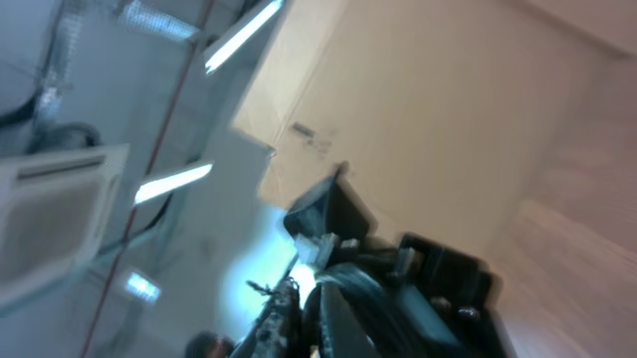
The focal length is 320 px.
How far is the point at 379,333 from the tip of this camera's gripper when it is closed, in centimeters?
12.6

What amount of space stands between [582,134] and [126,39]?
3.24 meters

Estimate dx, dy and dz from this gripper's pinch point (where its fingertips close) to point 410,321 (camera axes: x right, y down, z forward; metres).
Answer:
(0.056, 0.051, 0.096)

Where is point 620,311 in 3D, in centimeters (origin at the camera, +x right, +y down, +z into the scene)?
(46.0, 20.4, 48.5)

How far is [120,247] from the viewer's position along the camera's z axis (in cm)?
374.4

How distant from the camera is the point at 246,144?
3657mm

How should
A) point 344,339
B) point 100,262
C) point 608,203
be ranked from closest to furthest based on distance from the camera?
point 344,339 < point 608,203 < point 100,262

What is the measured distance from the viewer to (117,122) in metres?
3.10

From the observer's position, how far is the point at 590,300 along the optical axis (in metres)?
0.54

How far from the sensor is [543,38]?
81.4 centimetres

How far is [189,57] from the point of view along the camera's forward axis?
3395mm

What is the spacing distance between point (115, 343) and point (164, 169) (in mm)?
2490

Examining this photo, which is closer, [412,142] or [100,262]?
[412,142]

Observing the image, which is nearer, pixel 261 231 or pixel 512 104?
pixel 512 104

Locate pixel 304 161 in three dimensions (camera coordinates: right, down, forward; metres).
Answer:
(-0.035, -0.045, 0.958)

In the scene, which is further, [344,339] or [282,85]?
[282,85]

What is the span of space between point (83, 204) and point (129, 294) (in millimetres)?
2094

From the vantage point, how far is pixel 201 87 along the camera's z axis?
142.55 inches

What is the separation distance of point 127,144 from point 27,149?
109.2cm

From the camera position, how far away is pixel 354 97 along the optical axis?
3.007 ft

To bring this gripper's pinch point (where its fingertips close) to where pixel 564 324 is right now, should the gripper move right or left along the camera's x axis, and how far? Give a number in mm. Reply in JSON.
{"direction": "right", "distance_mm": 436}

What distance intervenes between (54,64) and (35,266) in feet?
4.75

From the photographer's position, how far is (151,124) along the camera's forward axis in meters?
3.51

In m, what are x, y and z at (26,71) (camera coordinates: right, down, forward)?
(-1.991, -0.728, 2.203)

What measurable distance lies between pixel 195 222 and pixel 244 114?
3.23m

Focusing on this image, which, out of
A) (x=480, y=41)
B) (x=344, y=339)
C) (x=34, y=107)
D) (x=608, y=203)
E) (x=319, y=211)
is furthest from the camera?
(x=34, y=107)

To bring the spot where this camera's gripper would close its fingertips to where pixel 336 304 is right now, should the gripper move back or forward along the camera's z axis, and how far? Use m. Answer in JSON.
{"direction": "back", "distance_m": 0.019}
